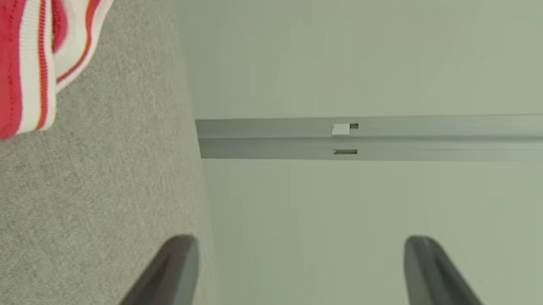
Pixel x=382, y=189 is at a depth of 789 mm.
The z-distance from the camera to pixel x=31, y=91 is 169 mm.
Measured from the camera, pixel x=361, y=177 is 786 mm away.
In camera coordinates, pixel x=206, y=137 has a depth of 795 mm.
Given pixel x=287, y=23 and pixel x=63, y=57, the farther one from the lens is pixel x=287, y=23.
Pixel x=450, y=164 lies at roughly 759 mm from the camera.
